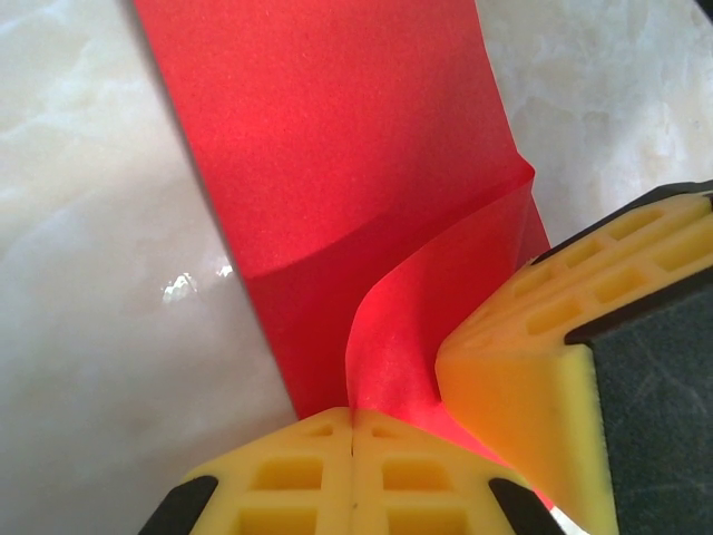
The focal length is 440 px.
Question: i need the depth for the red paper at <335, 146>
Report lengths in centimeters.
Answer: 10.0 cm

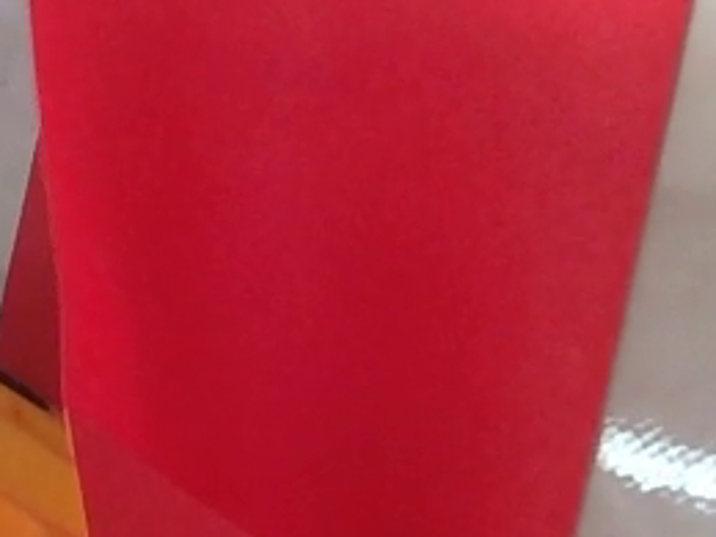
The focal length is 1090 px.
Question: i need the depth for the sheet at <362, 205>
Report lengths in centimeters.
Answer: 12.9 cm

